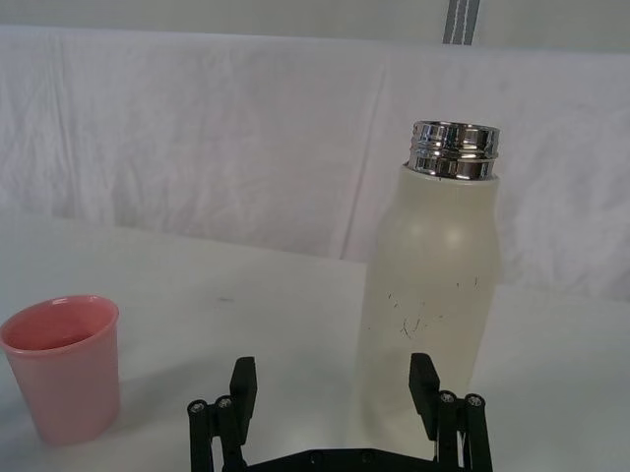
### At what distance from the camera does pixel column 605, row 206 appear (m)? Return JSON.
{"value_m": 0.530}

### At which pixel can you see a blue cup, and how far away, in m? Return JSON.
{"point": null, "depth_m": null}

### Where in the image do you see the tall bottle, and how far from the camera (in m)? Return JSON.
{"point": [432, 284], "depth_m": 0.195}

